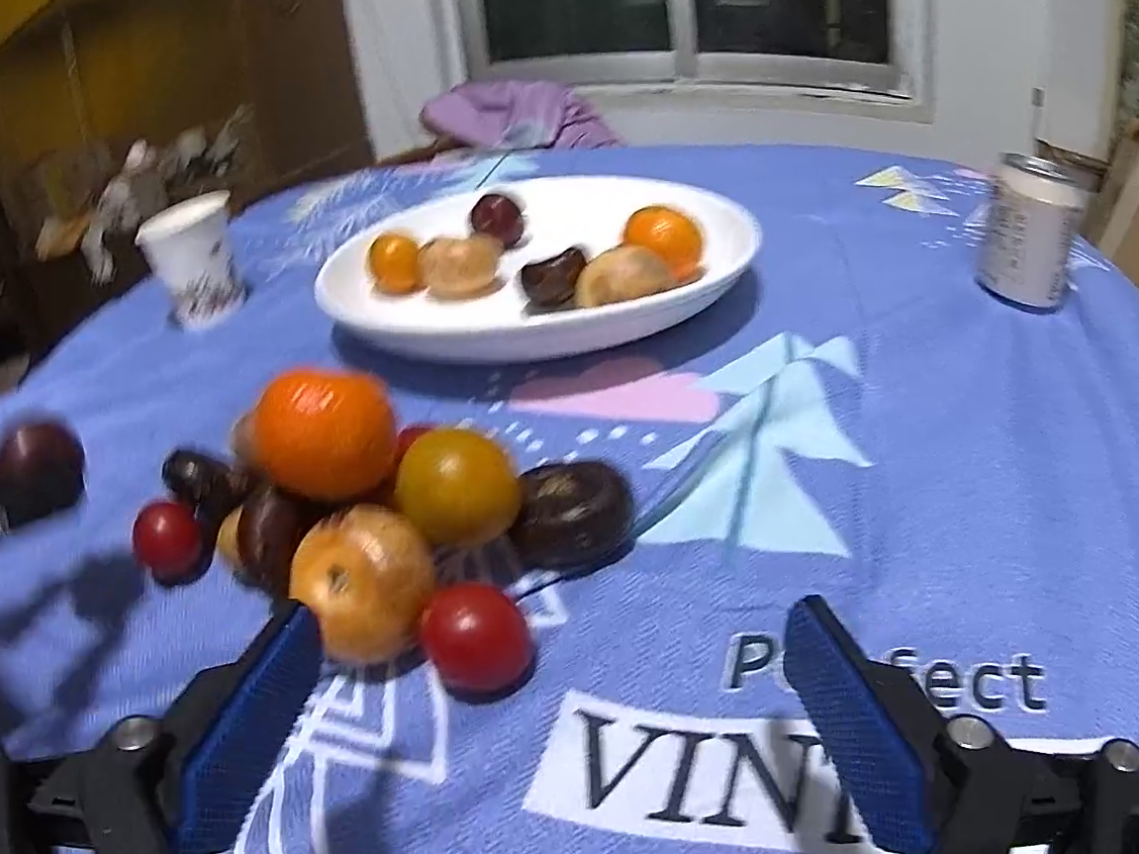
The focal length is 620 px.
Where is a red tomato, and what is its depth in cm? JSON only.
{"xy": [477, 637], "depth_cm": 15.3}
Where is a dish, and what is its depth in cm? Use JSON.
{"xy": [533, 331], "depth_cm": 25.5}
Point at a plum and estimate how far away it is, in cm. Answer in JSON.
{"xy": [39, 458], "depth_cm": 15.3}
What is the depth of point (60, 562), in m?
0.22
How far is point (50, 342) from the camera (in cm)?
136.0
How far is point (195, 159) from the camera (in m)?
1.43
